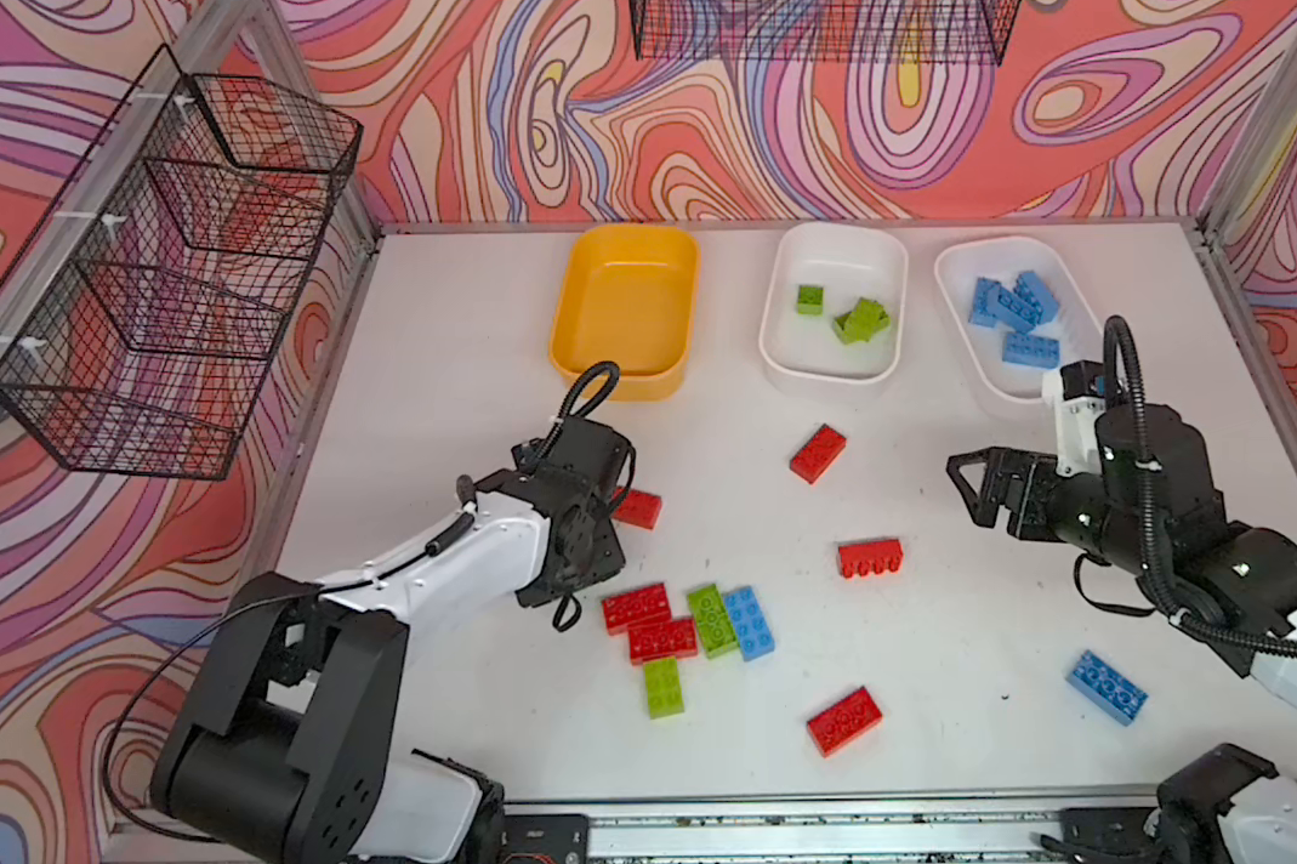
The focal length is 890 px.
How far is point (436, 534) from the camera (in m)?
0.56
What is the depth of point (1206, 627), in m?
0.55
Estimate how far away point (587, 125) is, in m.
1.17
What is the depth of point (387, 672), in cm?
45.0
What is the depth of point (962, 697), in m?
0.84
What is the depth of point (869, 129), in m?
1.18
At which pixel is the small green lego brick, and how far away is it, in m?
(869, 318), 1.089 m
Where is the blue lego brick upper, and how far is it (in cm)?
(990, 302), 111.4 cm
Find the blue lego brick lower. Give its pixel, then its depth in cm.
(1024, 310), 111.6 cm
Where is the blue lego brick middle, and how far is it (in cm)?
(1027, 351), 108.5 cm
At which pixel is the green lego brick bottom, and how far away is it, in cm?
(663, 678), 83.3 cm
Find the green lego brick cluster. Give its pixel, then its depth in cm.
(716, 627), 86.2 cm
